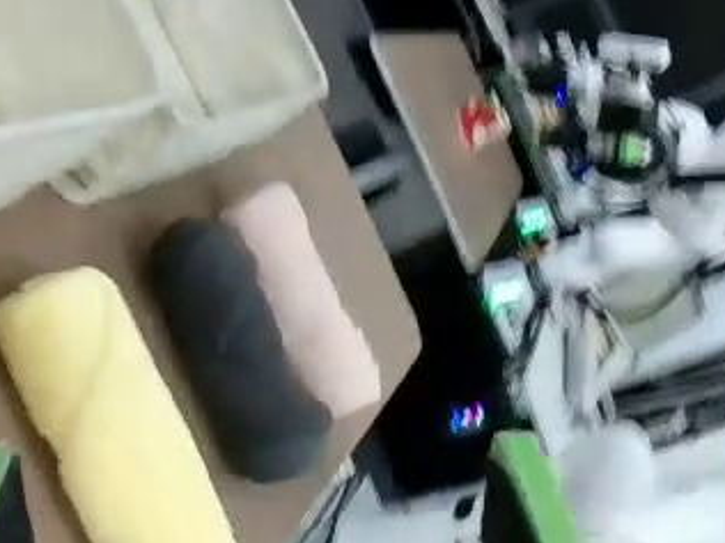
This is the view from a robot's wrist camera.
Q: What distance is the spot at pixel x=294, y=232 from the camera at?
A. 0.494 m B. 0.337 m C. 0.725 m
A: C
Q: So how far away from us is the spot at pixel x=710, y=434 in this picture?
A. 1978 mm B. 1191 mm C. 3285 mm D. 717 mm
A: A
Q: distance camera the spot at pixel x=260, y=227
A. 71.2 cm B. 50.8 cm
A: A
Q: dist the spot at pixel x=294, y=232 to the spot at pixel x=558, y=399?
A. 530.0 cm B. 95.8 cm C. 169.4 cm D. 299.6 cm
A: C
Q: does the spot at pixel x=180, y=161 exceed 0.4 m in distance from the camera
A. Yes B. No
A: A
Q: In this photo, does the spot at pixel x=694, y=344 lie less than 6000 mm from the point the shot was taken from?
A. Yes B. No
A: A
